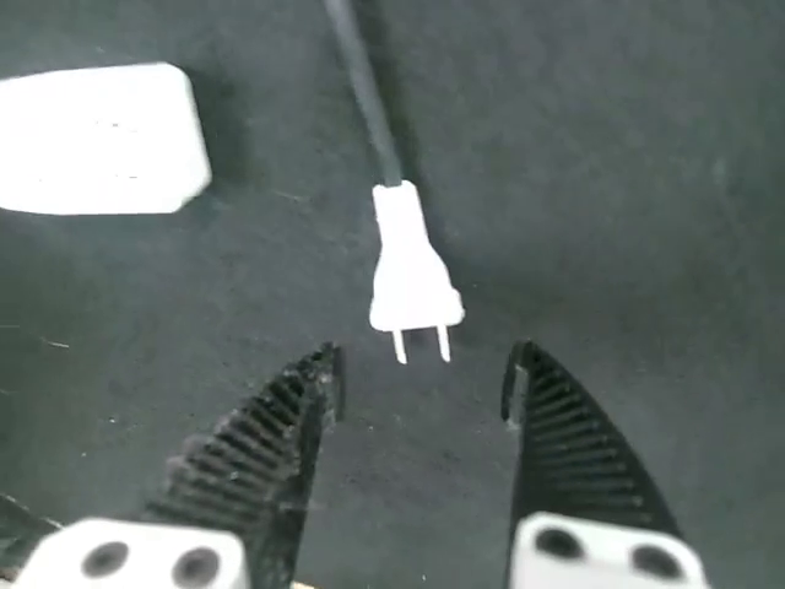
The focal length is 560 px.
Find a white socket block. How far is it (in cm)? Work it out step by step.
Pixel: (99, 138)
Opposite edges: (106, 68), (106, 214)
Span in pixels = 214 - 68 = 146 px
Actual span ≈ 3.3 cm
Distance = focal length · actual span / span in pixels = 560 · 3.3 / 146 = 12.7 cm
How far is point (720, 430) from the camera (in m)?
0.179
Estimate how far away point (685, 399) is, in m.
0.173
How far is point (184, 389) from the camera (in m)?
0.183
